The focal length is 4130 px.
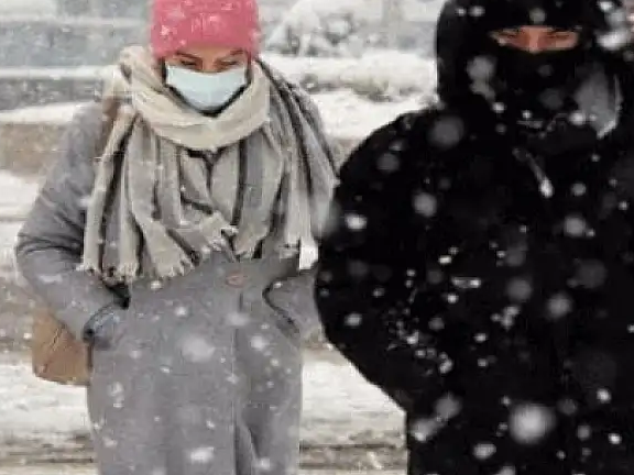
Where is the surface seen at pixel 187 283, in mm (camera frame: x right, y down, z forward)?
(-263, 93, 8411)

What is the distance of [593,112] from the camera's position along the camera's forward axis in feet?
22.9

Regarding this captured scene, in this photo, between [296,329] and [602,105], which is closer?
[602,105]

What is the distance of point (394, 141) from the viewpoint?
23.5 ft

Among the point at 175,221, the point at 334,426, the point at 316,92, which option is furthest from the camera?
the point at 316,92

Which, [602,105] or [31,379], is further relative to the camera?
[31,379]

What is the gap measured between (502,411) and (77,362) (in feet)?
6.41

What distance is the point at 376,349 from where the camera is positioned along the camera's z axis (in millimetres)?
7035

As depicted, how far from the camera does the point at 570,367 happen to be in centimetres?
688

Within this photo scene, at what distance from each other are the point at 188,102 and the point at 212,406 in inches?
24.6

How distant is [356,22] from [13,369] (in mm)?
20421

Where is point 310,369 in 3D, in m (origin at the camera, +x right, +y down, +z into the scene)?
(-0.03, 0.61, 19.00)

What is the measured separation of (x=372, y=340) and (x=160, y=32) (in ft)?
5.16

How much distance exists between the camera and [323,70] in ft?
118

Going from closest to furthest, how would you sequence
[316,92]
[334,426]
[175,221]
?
[175,221]
[334,426]
[316,92]

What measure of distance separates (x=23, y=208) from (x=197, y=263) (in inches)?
1015

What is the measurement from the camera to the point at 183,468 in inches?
336

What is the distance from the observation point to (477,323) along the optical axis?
693 centimetres

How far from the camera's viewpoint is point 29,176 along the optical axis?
119 ft

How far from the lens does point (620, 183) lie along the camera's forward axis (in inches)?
273

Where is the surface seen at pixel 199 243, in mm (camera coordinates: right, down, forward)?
(-236, 12, 8310)

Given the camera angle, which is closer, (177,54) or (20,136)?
(177,54)

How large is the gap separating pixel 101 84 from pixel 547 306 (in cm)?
271
